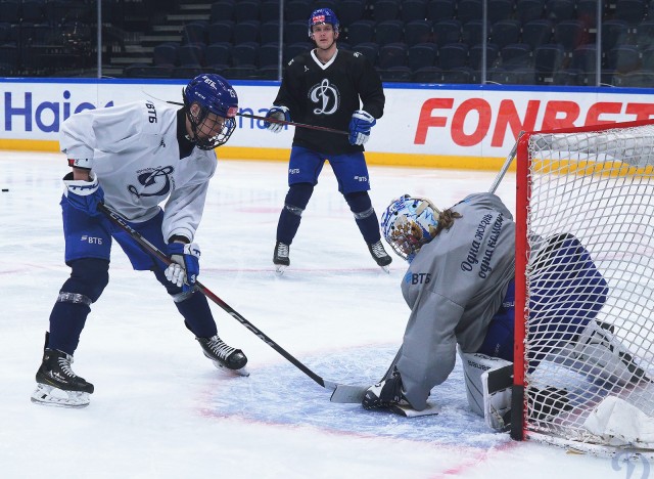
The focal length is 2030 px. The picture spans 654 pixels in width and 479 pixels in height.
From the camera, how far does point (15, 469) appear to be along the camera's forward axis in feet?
13.8

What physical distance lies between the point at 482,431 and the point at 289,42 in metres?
14.9

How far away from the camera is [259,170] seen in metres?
17.9

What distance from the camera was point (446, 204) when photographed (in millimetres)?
13180

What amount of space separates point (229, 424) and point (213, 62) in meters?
15.6

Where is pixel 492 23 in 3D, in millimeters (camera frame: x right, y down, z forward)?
(1484, -1944, 18250)

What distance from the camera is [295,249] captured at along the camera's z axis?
1035 centimetres

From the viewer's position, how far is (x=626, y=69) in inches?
672

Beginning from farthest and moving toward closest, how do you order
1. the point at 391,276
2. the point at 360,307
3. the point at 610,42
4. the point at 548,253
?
the point at 610,42, the point at 391,276, the point at 360,307, the point at 548,253

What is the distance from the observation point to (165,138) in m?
5.43

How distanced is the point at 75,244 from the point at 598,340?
4.41ft

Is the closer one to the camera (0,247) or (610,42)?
(0,247)

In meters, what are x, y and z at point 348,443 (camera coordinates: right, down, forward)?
(0.05, 0.46, 4.61)

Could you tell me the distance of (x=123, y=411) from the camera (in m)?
5.06

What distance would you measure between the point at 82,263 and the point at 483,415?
1.08 metres

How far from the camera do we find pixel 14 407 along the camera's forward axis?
5059 mm

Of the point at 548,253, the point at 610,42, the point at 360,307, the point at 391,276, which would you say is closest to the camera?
the point at 548,253

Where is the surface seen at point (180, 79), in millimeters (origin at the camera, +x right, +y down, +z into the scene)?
(-1451, -1583, 20078)

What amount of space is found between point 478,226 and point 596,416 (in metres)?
0.63

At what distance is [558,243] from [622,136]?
0.46 metres

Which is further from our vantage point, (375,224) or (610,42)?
(610,42)

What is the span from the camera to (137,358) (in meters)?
6.12

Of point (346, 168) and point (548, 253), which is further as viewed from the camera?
point (346, 168)
